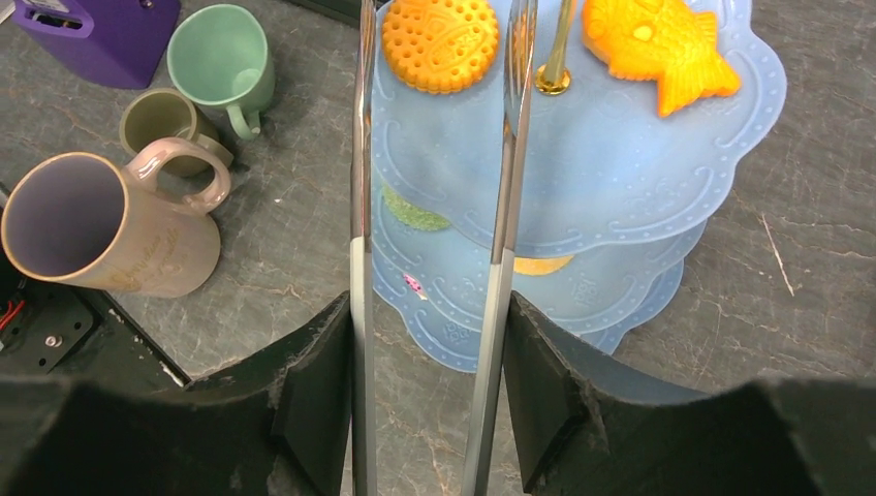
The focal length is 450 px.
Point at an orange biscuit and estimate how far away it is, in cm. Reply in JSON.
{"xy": [439, 31], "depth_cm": 17.7}
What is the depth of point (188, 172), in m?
0.390
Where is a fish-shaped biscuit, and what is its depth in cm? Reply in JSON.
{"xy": [649, 36], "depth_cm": 16.5}
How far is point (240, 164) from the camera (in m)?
0.410
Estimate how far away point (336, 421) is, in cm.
10.4
